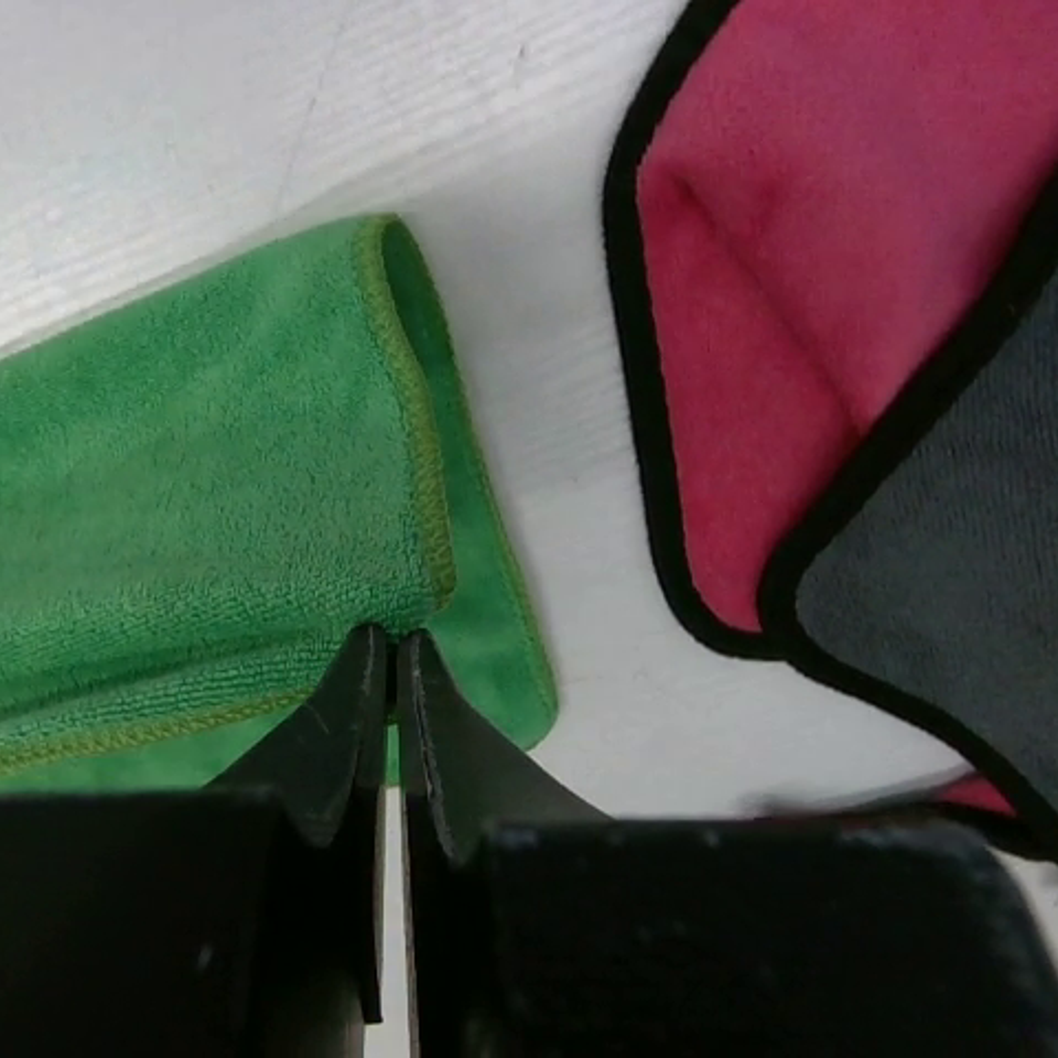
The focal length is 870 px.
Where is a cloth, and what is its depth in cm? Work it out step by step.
Pixel: (832, 164)
Opposite edges: (615, 152), (933, 345)
Size in pixels = √((933 − 615)² + (345 − 152)²) = 372 px
Real size ≈ 8.2 cm
Depth = focal length × real size ÷ size in pixels = 870 × 8.2 ÷ 372 = 19.2 cm
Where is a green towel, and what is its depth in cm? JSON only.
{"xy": [71, 571], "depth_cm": 21.3}
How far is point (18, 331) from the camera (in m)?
0.23
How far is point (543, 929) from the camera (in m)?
0.03
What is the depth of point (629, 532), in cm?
23.3
